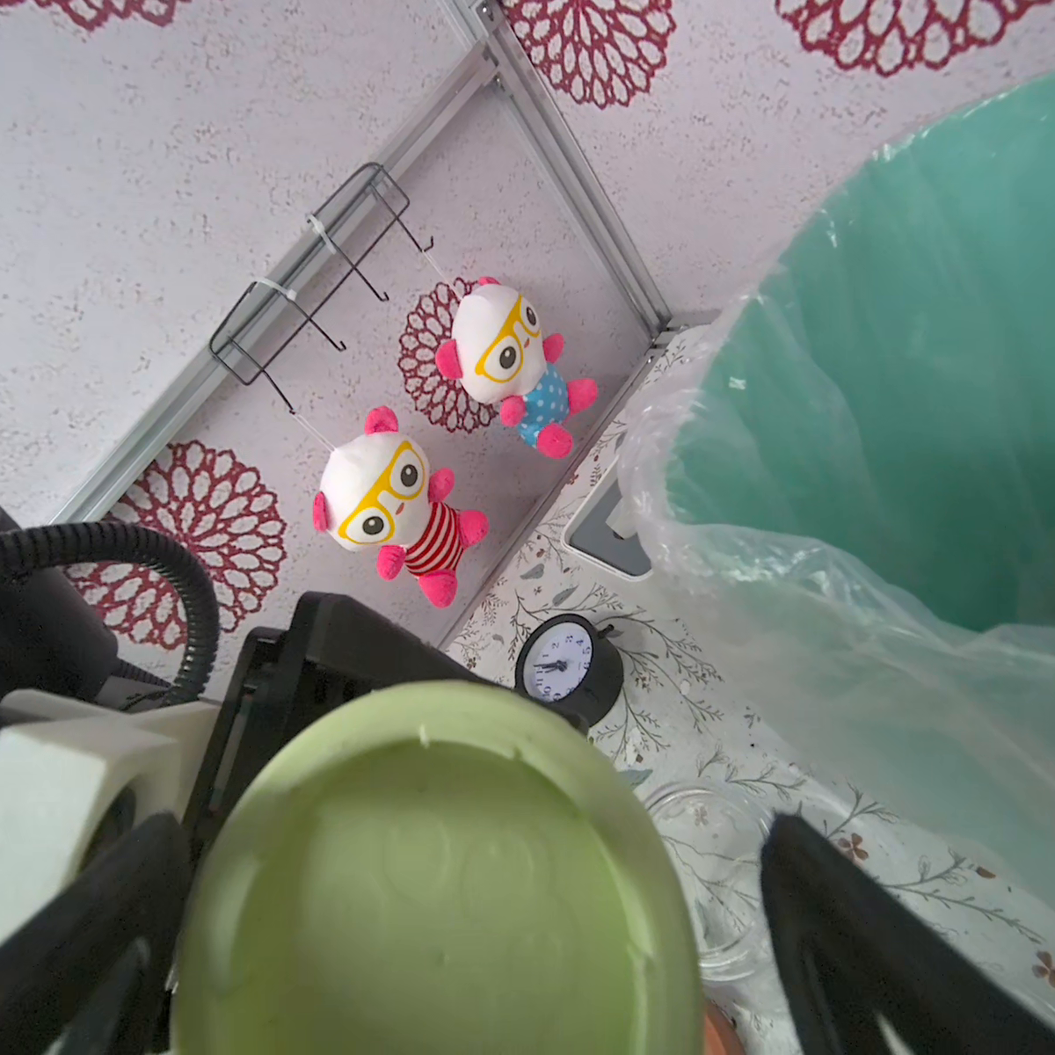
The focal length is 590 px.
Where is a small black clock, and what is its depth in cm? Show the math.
Location: (567, 661)
Opposite edges: (529, 637), (620, 695)
Span in the image = √((620 − 529)² + (695 − 637)²) = 108 px
Physical span ≈ 9.3 cm
Distance = focal length × physical span / span in the image = 590 × 9.3 / 108 = 50.8 cm
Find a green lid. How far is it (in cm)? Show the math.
Location: (432, 947)
Opposite edges: (203, 869), (671, 869)
Span in the image = 671 − 203 = 468 px
Physical span ≈ 6.6 cm
Distance = focal length × physical span / span in the image = 590 × 6.6 / 468 = 8.3 cm
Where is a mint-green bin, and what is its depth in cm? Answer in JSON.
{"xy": [1007, 397], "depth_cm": 27.5}
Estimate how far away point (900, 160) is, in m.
0.24
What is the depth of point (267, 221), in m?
0.59
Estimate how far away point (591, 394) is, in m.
0.72
